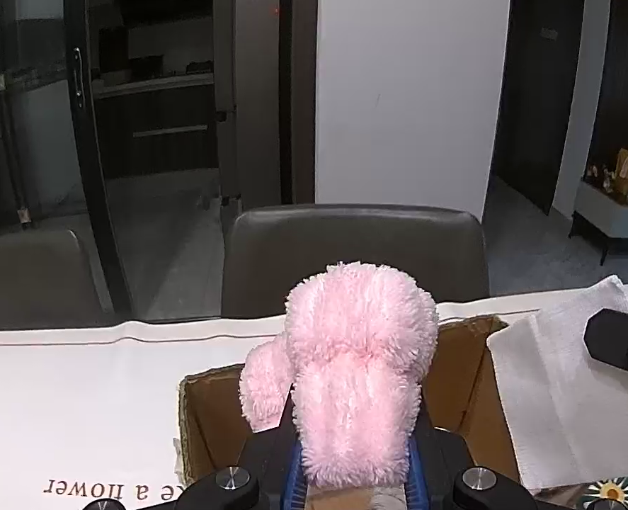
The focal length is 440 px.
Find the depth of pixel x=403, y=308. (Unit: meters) 0.100m, roughly.
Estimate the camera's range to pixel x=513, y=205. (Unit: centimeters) 280.2cm.
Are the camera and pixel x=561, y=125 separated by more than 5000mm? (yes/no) no
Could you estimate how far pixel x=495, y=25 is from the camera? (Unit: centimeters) Roughly 112.1cm.
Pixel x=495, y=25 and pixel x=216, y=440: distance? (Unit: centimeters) Somewhere around 133.5cm.
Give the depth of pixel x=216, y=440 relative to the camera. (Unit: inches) It's about 11.2in away.
